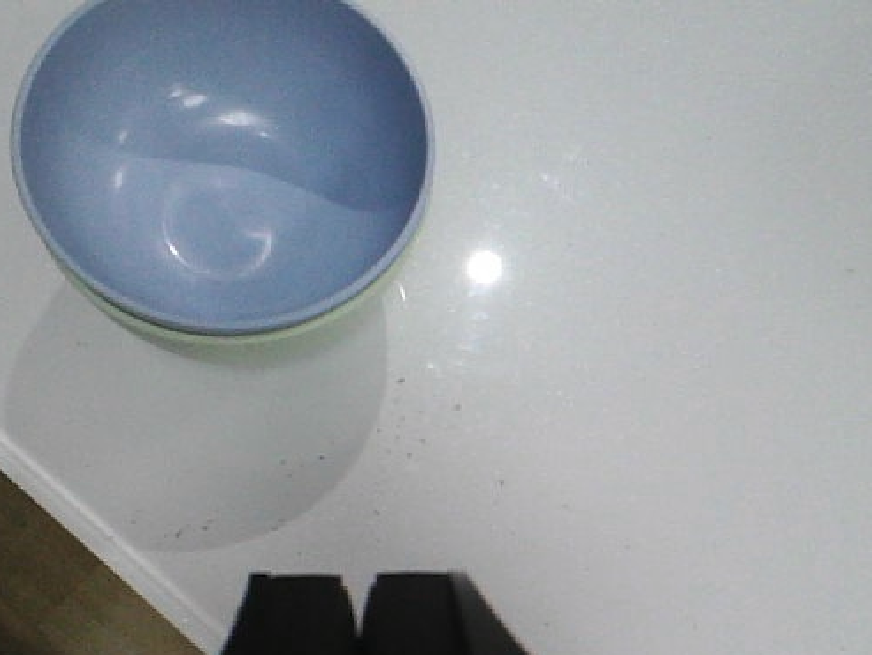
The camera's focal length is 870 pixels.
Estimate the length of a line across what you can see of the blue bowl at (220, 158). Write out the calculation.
Physical size ≈ 13.2 cm
Edges: (15, 168), (428, 168)
Size in the image = 428 − 15 = 413 px
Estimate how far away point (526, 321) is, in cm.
34.4
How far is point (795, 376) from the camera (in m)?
0.336
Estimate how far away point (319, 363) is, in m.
0.335
